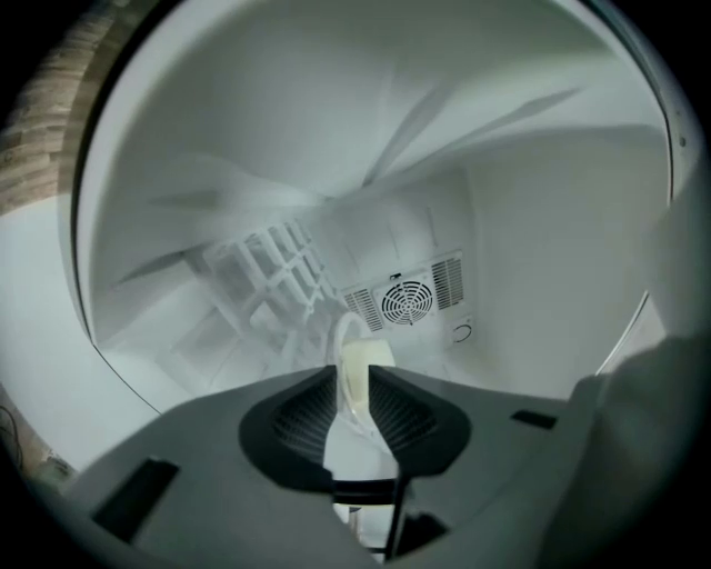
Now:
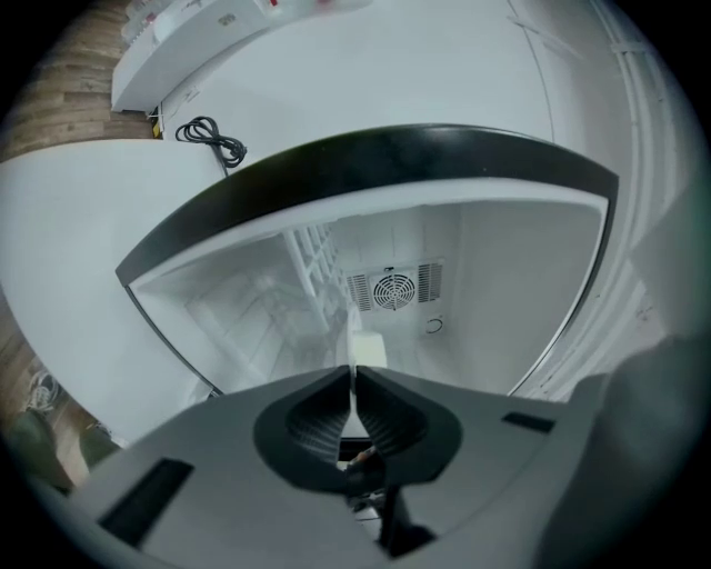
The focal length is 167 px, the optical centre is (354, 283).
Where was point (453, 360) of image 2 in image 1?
[490, 370]
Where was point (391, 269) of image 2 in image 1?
[398, 276]
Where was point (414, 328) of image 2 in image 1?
[439, 340]
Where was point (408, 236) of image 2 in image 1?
[411, 231]
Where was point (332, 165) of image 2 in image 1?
moved
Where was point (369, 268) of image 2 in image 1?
[371, 280]
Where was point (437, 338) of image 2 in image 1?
[467, 347]
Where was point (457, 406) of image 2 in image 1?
on the gripper
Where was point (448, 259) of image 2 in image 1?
[466, 251]
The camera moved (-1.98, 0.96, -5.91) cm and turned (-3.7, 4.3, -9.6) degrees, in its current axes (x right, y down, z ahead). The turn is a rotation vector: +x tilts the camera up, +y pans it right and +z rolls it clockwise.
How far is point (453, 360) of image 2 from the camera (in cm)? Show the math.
Match in image 1: (490, 370)
Lens distortion: too large to triangulate
Estimated depth ≈ 33.3 cm
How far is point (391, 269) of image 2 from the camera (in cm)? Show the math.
Match in image 1: (398, 276)
Lens distortion: small
With the camera's turn undone = (398, 276) rotated by (3.7, -4.3, 9.6) degrees = (386, 272)
Parallax in x = 386 − 391 = -5 px, too small to triangulate
Estimated depth ≈ 30.3 cm
